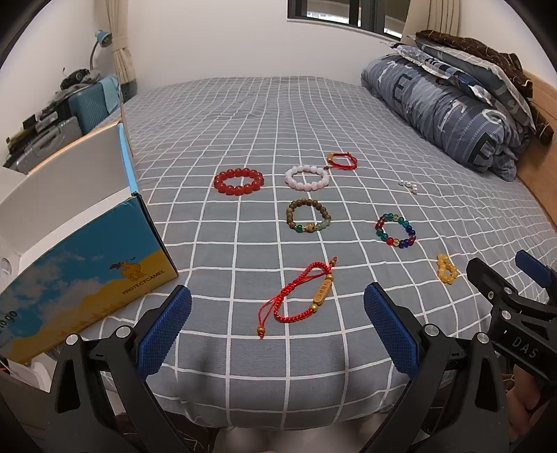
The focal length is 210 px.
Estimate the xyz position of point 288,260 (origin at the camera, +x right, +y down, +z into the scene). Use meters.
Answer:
(0.012, 0.034, 0.226)

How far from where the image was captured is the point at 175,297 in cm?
9.2

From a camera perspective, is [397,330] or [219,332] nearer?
[397,330]

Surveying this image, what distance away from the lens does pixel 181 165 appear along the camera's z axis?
369 millimetres

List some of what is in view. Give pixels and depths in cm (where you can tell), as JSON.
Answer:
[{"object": "grey checked bed sheet", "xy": [244, 115], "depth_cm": 63.0}, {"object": "red bead bracelet", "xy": [238, 181]}, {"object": "red cord bracelet", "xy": [299, 296]}]

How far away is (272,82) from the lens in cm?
93.7

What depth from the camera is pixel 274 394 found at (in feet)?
0.433

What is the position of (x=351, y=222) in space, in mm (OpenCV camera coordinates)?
(99, -8, 273)

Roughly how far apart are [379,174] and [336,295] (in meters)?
0.280

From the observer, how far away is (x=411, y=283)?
20.4 cm

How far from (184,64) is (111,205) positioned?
114.6 centimetres

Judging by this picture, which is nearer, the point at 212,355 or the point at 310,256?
the point at 212,355

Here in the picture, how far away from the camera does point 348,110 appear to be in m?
0.749

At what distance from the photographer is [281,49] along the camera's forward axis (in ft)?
2.885

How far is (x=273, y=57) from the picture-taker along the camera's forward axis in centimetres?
91.7

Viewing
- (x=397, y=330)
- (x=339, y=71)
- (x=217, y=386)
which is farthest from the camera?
(x=339, y=71)

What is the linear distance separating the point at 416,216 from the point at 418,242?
0.200 feet

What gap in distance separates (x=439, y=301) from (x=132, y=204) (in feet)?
1.022
